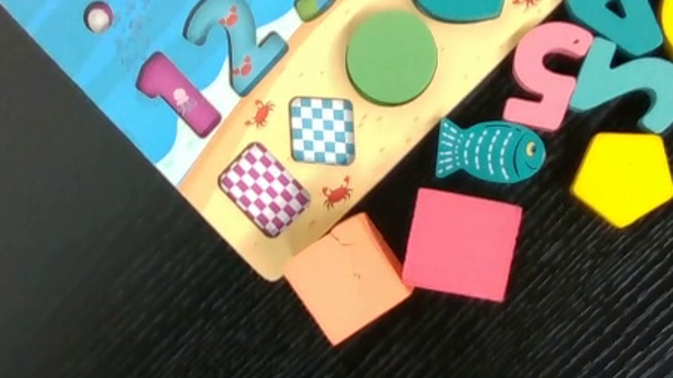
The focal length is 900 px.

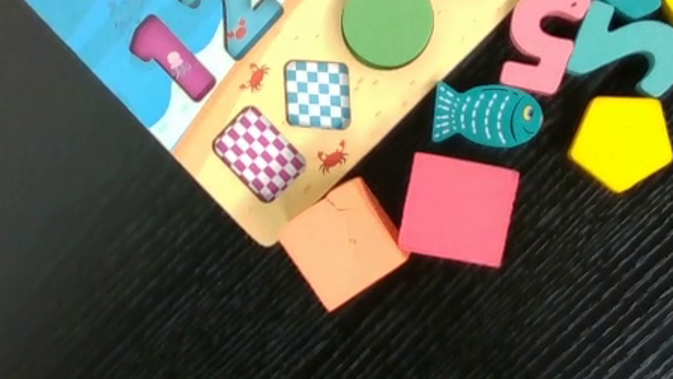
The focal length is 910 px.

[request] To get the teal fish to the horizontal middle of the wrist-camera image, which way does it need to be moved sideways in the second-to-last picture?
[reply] left
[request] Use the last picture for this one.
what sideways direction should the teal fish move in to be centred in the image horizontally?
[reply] left
